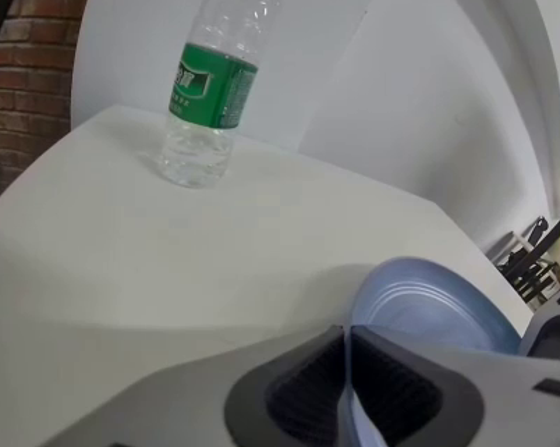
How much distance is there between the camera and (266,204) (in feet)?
0.75

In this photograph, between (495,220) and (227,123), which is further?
(495,220)

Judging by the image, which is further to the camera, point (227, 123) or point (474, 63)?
point (474, 63)

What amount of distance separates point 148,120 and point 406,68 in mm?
647

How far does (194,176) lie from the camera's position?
19.6 cm

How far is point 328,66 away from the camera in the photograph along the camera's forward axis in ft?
0.94

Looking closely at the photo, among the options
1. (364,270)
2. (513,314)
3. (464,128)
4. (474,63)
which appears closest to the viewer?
(364,270)

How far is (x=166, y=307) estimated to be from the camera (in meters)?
0.12

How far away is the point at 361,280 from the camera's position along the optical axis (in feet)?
0.62

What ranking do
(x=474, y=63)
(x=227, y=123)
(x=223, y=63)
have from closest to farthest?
(x=223, y=63)
(x=227, y=123)
(x=474, y=63)

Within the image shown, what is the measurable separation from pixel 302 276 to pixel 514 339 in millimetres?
234

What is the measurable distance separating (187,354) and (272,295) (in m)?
0.07

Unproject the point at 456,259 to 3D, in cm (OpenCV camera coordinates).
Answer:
(32.9, 7.1, 30.4)

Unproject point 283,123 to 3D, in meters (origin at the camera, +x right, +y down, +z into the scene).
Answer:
(0.001, -0.174, 0.348)

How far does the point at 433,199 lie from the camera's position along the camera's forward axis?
0.86 meters

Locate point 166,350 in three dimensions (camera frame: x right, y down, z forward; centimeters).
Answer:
(-6.3, 6.6, 10.1)

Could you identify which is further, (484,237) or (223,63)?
(484,237)

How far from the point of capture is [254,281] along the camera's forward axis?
152 mm

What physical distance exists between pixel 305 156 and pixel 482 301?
1.183 feet

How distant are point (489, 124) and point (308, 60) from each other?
96.0 centimetres

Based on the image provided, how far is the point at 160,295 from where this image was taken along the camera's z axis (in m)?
0.12

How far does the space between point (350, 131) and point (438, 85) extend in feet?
1.16

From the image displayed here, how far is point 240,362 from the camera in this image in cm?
11.8
